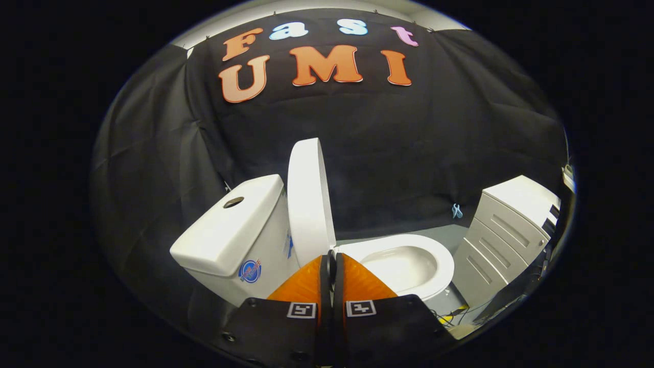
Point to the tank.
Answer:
(232, 230)

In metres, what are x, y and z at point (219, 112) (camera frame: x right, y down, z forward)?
(-0.725, -0.556, 0.770)

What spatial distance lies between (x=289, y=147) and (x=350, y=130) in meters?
0.380

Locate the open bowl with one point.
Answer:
(403, 266)

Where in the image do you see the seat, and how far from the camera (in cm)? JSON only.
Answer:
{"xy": [443, 263], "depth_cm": 39.8}

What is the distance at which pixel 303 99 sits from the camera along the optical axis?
0.802m

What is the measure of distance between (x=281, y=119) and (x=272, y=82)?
28.5 centimetres

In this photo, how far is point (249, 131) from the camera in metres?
0.865

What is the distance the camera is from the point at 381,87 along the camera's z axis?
0.788m

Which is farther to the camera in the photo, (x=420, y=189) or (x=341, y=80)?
(x=420, y=189)

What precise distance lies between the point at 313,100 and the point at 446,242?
1.542 metres

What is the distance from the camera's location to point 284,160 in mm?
978

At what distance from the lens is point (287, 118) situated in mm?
853

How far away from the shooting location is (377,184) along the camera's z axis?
3.583 ft

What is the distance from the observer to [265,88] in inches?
28.89

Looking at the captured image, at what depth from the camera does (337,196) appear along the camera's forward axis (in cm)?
113.7

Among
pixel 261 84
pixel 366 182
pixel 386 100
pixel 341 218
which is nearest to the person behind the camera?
pixel 261 84

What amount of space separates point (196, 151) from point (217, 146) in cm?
16.9

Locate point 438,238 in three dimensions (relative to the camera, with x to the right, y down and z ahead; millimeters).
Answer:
(916, 505, 1131)

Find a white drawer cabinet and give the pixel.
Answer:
(505, 230)

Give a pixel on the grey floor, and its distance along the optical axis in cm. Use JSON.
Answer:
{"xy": [444, 232], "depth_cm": 116.8}

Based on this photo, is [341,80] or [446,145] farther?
[446,145]
